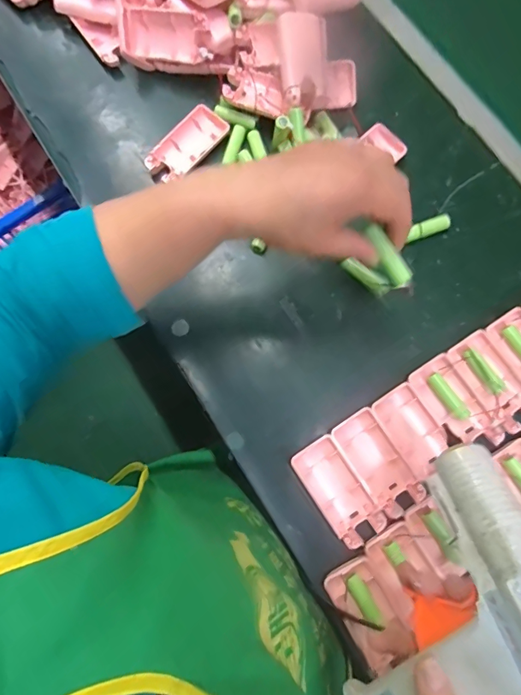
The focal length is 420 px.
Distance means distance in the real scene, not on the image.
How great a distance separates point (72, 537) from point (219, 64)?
1.576 feet

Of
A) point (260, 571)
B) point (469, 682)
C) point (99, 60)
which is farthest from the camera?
point (99, 60)

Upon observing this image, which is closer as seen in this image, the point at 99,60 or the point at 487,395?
the point at 487,395

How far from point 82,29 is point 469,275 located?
0.51m

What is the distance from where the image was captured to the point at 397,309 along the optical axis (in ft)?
1.38

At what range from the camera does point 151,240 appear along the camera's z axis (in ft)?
0.98

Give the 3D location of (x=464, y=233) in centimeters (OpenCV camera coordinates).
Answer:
(21.6, -12.1, 44.4)

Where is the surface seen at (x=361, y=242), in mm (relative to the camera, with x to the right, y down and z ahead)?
(72, -76, 302)

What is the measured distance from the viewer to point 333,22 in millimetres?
446

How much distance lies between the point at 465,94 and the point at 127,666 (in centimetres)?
65.1

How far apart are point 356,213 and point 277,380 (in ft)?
0.66

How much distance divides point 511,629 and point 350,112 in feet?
1.60

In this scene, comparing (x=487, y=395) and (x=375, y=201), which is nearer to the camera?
(x=375, y=201)

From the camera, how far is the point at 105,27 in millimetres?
482

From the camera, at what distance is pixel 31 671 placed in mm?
167

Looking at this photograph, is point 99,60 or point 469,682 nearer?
point 469,682

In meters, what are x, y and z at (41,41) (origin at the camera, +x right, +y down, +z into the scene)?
(-0.262, -0.365, 0.501)

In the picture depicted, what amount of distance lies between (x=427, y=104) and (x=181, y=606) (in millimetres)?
520

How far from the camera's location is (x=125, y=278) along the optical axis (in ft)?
1.06

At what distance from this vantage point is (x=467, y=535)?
28.4 cm

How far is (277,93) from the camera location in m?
0.46

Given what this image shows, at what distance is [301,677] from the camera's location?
0.30 metres

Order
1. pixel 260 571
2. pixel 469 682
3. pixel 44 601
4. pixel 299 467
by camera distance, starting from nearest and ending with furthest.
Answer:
pixel 44 601 < pixel 469 682 < pixel 260 571 < pixel 299 467
